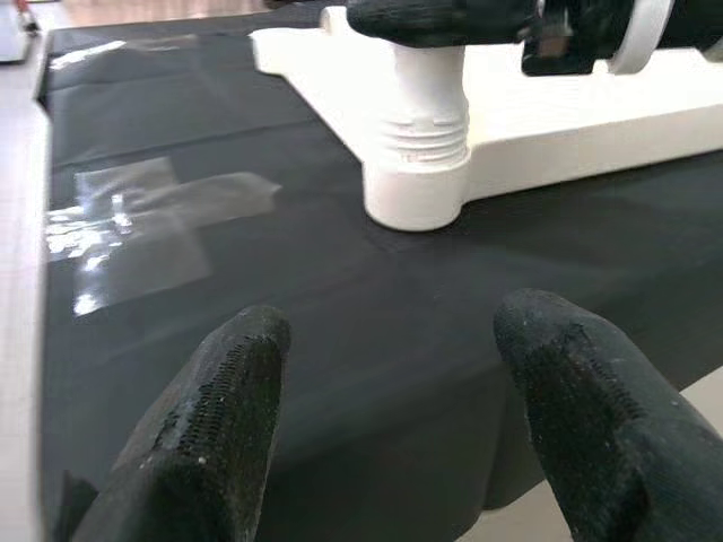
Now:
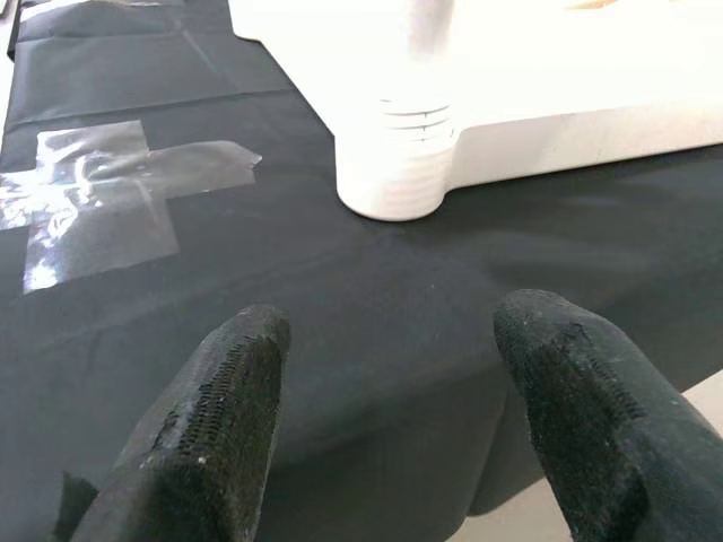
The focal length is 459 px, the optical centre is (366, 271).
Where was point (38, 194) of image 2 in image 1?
[81, 229]
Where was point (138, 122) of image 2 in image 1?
[166, 158]
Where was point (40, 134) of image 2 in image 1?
[77, 175]
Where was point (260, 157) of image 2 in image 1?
[279, 186]
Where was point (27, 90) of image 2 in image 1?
[64, 136]
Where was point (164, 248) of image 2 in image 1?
[197, 272]
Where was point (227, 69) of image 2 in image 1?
[243, 105]
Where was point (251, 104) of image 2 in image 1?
[268, 136]
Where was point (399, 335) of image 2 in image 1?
[417, 341]
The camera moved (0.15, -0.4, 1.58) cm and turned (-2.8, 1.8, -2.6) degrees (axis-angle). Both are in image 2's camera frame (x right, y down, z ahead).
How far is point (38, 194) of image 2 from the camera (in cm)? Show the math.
In image 1: (81, 229)
Lens distortion: small
With the camera's turn undone = (81, 229) rotated by (2.8, -1.8, 2.6) degrees = (61, 192)
Disparity in x = 61 - 38 = 23 px
Pixels from centre = 61 - 366 = -305 px
Depth = (focal length · move right - pixels from centre · move ahead) / disparity = (459 · 0.15 - (-305) · 1.58) / 23 = (68.85 - (-481.9)) / 23 = 550.75 / 23 = 23.9 cm
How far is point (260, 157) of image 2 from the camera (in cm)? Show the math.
In image 1: (279, 186)
Lens distortion: small
With the camera's turn undone = (279, 186) rotated by (2.8, -1.8, 2.6) degrees = (268, 158)
Disparity in x = 268 - 260 = 8 px, too small to triangulate
Estimated depth ≈ 27.7 cm
